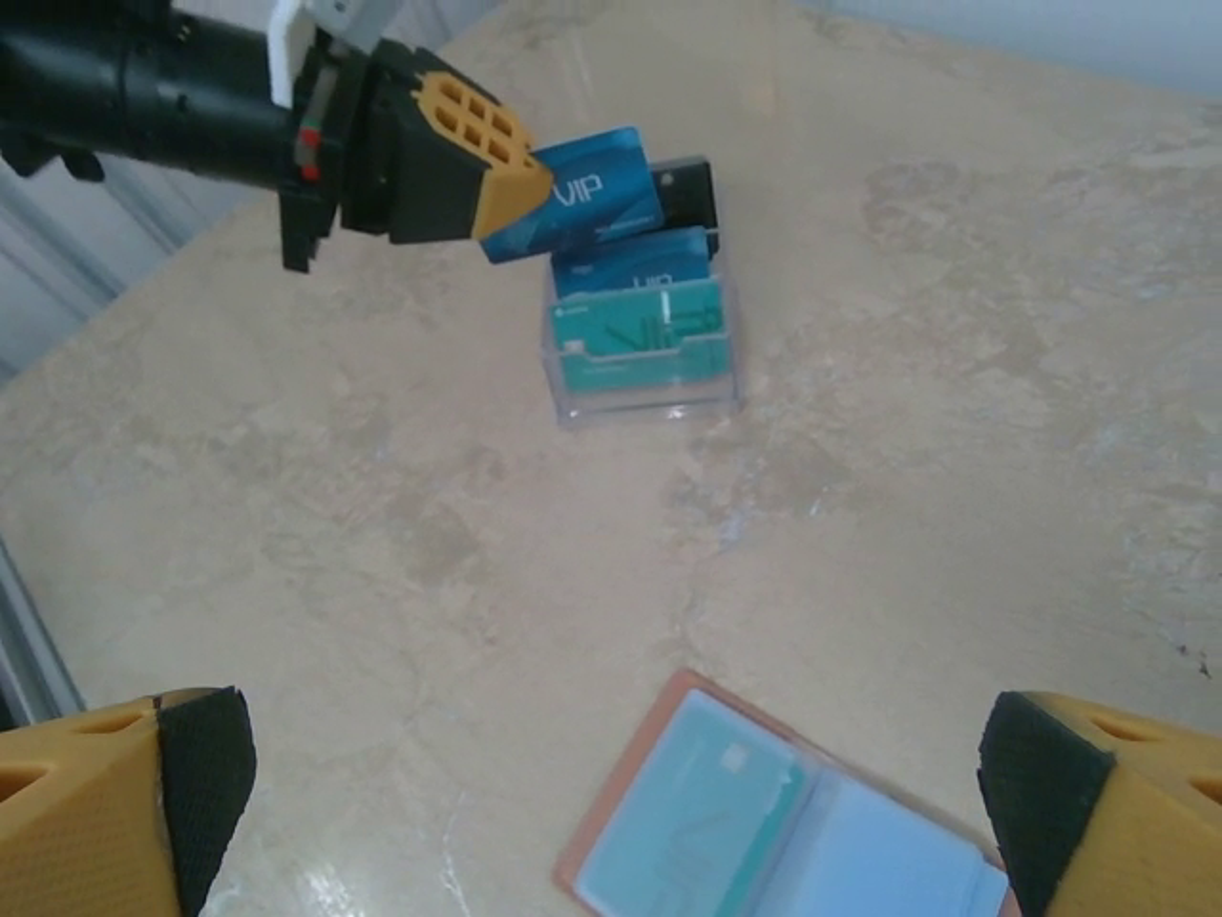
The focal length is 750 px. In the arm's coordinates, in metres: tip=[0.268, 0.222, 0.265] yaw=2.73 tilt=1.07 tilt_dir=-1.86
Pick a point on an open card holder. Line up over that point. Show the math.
Open card holder: at (764, 824)
Going straight down, the gripper lands at: (746, 883)
Offset right in the picture ≈ 0.010 m
Offset up in the picture ≈ 0.021 m
Picture right, in the arm's axes = (cos(yaw), sin(yaw)) = (cos(2.73), sin(2.73)) = (-0.916, 0.400)
Picture up, in the arm's axes = (-sin(yaw), cos(yaw)) = (-0.400, -0.916)
Move = offset right × picture right + offset up × picture up = 0.010 × (-0.916, 0.400) + 0.021 × (-0.400, -0.916) = (-0.018, -0.015) m
New position = tip + move = (0.268, 0.222) + (-0.018, -0.015) = (0.250, 0.207) m
Length of the move = √((-0.018)² + (-0.015)²) = 0.023 m
Lined up to begin with (within 0.02 m)? 0.023 ≥ 0.02, so no
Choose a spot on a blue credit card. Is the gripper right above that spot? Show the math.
Blue credit card: at (598, 182)
Going straight down, the gripper lands at: (746, 883)
Offset right in the picture ≈ -0.030 m
Offset up in the picture ≈ 0.255 m
Picture right, in the arm's axes = (cos(yaw), sin(yaw)) = (cos(2.73), sin(2.73)) = (-0.916, 0.400)
Picture up, in the arm's axes = (-sin(yaw), cos(yaw)) = (-0.400, -0.916)
Move = offset right × picture right + offset up × picture up = -0.030 × (-0.916, 0.400) + 0.255 × (-0.400, -0.916) = (-0.075, -0.246) m
New position = tip + move = (0.268, 0.222) + (-0.075, -0.246) = (0.193, -0.024) m
Length of the move = √((-0.075)² + (-0.246)²) = 0.257 m
Lined up (within 0.02 m)? 0.257 ≥ 0.02, so no
